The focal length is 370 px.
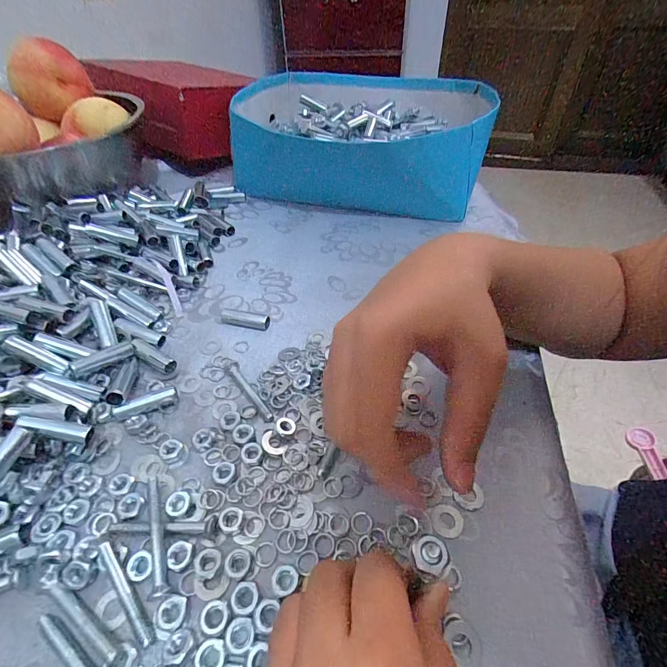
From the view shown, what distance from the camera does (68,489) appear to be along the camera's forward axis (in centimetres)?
20.9

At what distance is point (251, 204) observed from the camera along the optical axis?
452 millimetres

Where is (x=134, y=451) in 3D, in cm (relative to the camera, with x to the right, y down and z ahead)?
(-12.2, 7.2, 22.9)

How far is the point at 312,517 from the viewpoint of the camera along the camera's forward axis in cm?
19.8

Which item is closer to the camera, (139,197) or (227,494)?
(227,494)

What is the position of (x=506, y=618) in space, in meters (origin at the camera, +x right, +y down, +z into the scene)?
(0.078, 0.129, 0.169)

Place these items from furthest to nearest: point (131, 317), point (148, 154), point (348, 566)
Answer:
point (148, 154) → point (131, 317) → point (348, 566)

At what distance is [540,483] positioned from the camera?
21.1 centimetres

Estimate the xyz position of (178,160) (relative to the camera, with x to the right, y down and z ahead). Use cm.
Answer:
(-22.0, -24.5, 53.0)

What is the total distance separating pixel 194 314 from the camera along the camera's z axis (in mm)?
318

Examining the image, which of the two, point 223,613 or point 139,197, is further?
point 139,197

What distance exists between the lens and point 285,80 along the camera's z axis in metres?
0.53

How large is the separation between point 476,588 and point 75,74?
62.3 cm

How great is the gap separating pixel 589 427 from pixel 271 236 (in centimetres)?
110.9

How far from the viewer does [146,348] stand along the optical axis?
277 mm

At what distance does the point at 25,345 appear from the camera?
0.814ft

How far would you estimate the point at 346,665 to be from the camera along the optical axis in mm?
106

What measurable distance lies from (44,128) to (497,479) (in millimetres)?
594

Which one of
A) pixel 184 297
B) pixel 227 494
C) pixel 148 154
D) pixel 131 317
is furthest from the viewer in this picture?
pixel 148 154

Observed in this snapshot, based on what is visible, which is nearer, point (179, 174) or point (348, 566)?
point (348, 566)

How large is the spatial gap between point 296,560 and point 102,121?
1.602 feet

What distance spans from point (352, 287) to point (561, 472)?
8.14 inches

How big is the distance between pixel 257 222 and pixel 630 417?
116.5 cm
